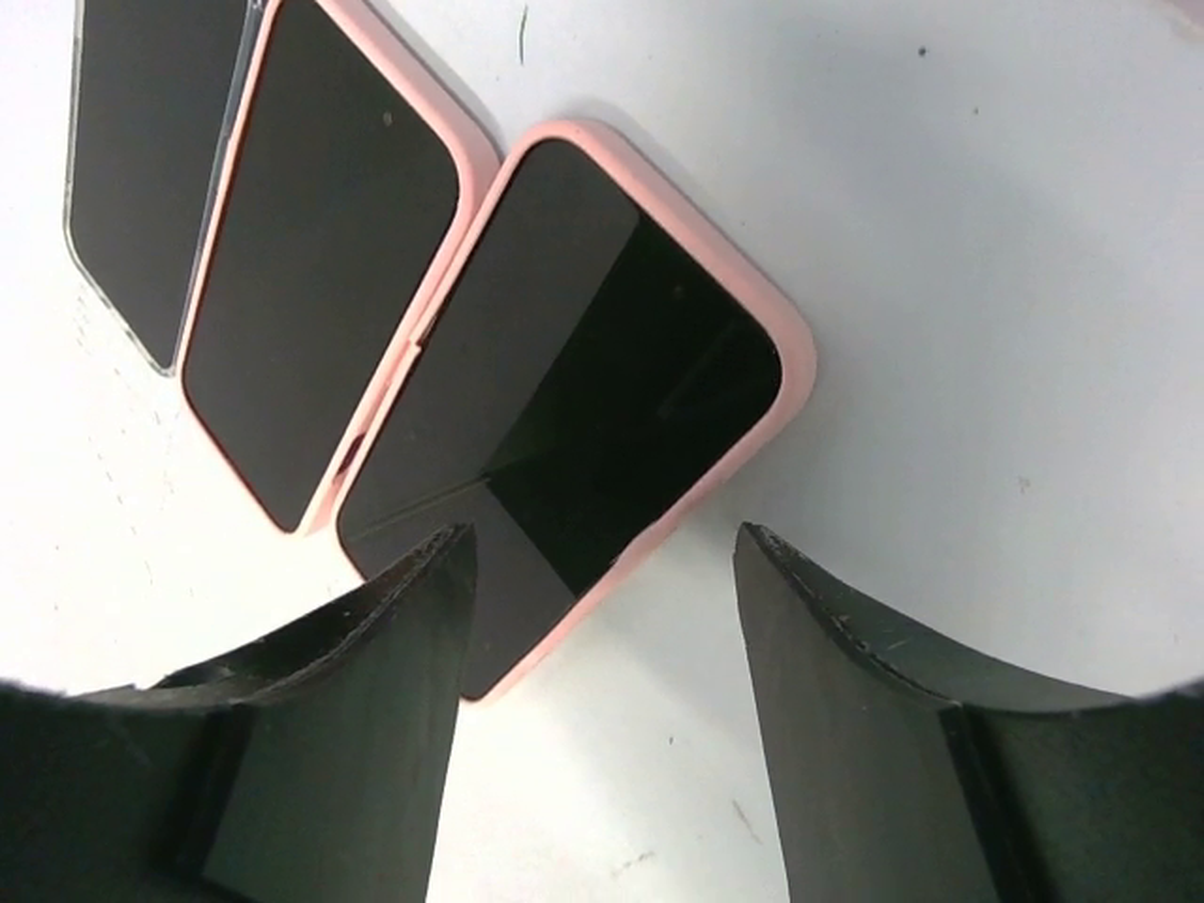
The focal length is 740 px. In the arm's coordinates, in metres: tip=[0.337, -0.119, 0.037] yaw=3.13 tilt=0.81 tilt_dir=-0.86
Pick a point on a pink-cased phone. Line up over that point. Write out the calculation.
Pink-cased phone: at (565, 358)
Where the gripper would land: (634, 523)
Gap right in the image: about -0.015 m
Gap up in the image: about 0.035 m
Image right, in the arm's axes = (cos(yaw), sin(yaw)) = (cos(3.13), sin(3.13)) = (-1.000, 0.012)
Image up, in the arm's axes = (-sin(yaw), cos(yaw)) = (-0.012, -1.000)
Move = gap right * image right + gap up * image up = -0.015 * (-1.000, 0.012) + 0.035 * (-0.012, -1.000) = (0.015, -0.035) m
Goal = tip + move = (0.337, -0.119) + (0.015, -0.035) = (0.352, -0.154) m
Length of the move = sqrt(0.015^2 + (-0.035)^2) = 0.038 m
Lined up before the move (within 0.02 m)? 0.038 >= 0.02, so no
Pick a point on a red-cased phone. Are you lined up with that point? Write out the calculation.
Red-cased phone: at (320, 264)
Where the gripper would land: (634, 523)
Gap right in the image: about -0.092 m
Gap up in the image: about 0.052 m
Image right, in the arm's axes = (cos(yaw), sin(yaw)) = (cos(3.13), sin(3.13)) = (-1.000, 0.012)
Image up, in the arm's axes = (-sin(yaw), cos(yaw)) = (-0.012, -1.000)
Move = gap right * image right + gap up * image up = -0.092 * (-1.000, 0.012) + 0.052 * (-0.012, -1.000) = (0.091, -0.053) m
Goal = tip + move = (0.337, -0.119) + (0.091, -0.053) = (0.428, -0.172) m
Length of the move = sqrt(0.091^2 + (-0.053)^2) = 0.105 m
Lined up (within 0.02 m)? 0.105 >= 0.02, so no
